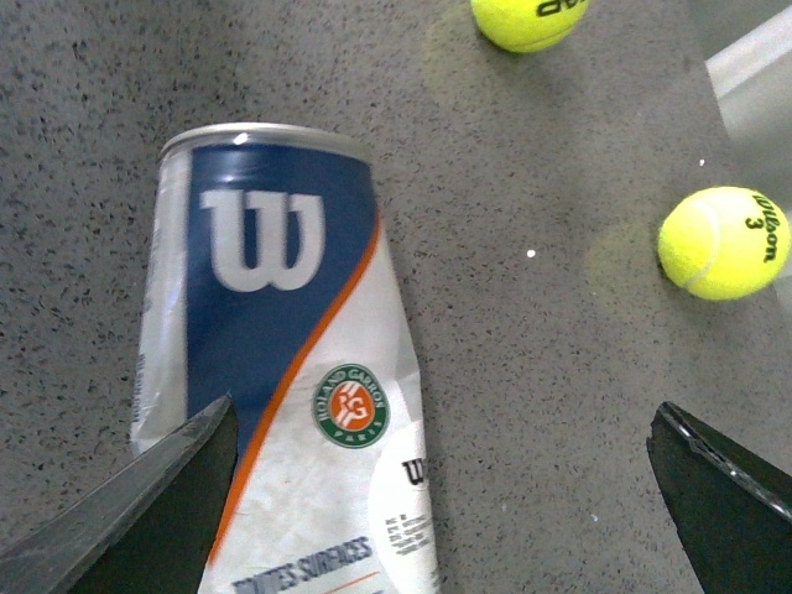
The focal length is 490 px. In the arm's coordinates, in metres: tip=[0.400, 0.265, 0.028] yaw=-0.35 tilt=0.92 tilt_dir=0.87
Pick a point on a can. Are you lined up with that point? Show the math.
Can: pixel (279, 371)
Where the gripper would land if it went straight down: (328, 432)
Error right in the picture ≈ -0.019 m
Error up in the picture ≈ 0.017 m
Picture right, in the arm's axes = (cos(yaw), sin(yaw)) = (cos(-0.35), sin(-0.35)) = (0.939, -0.343)
Picture up, in the arm's axes = (-sin(yaw), cos(yaw)) = (0.343, 0.939)
Move = error right × picture right + error up × picture up = -0.019 × (0.939, -0.343) + 0.017 × (0.343, 0.939) = (-0.012, 0.022) m
New position = tip + move = (0.400, 0.265) + (-0.012, 0.022) = (0.388, 0.287) m
Distance to move = √((-0.012)² + 0.022²) = 0.025 m
Lined up (within 0.02 m)? 0.025 ≥ 0.02, so no
